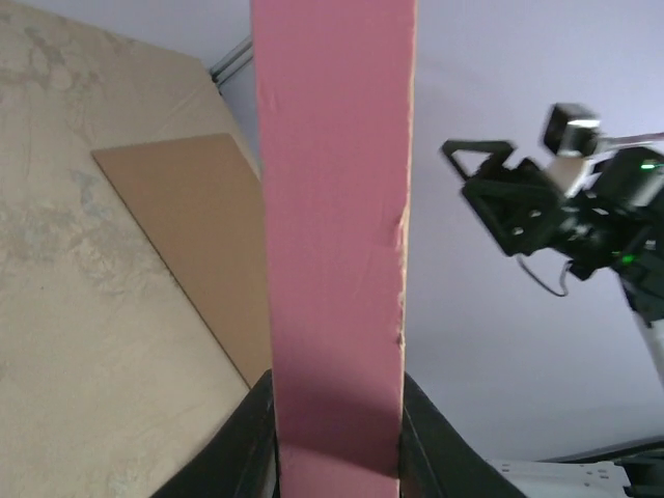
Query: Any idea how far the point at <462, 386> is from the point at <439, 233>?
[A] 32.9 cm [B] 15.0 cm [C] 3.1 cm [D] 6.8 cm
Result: [A]
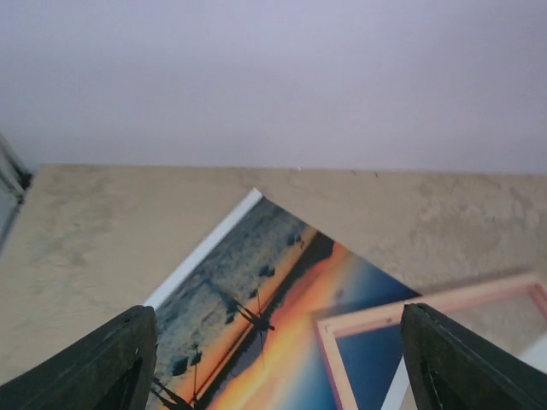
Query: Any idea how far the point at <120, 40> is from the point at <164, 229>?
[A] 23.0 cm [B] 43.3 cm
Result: [A]
